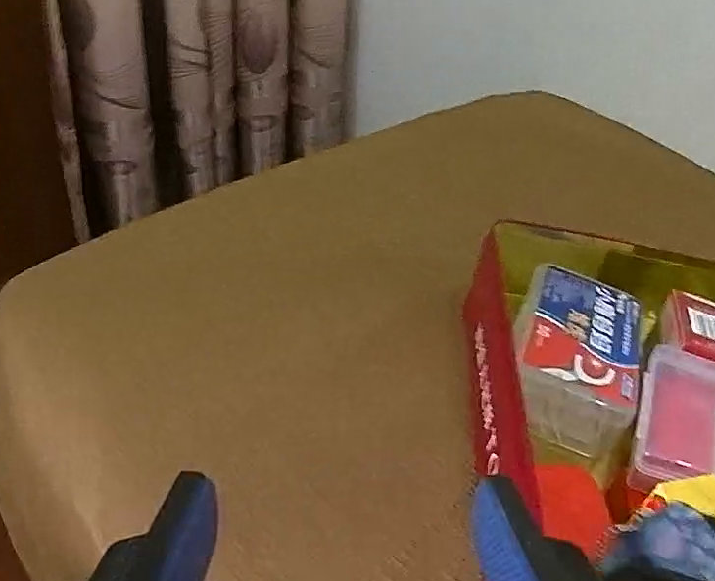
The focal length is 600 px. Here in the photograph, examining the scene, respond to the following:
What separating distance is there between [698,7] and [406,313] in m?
0.492

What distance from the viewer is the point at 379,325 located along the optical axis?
304 mm

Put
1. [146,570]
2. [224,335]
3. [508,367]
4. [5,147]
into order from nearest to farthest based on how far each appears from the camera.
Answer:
[146,570], [508,367], [224,335], [5,147]

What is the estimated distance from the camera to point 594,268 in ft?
1.005

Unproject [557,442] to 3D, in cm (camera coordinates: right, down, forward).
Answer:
(8.8, 6.6, 24.9)

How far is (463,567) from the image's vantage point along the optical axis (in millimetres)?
206

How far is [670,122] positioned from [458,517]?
53.1cm

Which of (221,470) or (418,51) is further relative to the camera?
(418,51)

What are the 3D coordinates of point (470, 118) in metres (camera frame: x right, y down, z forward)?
(0.104, -0.158, 0.533)

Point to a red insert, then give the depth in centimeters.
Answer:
(692, 426), 21.3 centimeters

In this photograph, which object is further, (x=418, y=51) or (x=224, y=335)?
(x=418, y=51)

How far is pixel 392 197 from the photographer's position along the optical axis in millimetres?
404

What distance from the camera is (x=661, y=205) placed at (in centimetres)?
45.1

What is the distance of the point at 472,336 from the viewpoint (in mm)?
289

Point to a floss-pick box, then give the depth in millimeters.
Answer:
[580, 338], 248 millimeters

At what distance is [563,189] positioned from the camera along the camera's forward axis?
1.453ft

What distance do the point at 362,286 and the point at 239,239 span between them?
82 millimetres

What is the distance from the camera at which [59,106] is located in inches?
24.93

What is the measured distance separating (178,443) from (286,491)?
0.051 meters
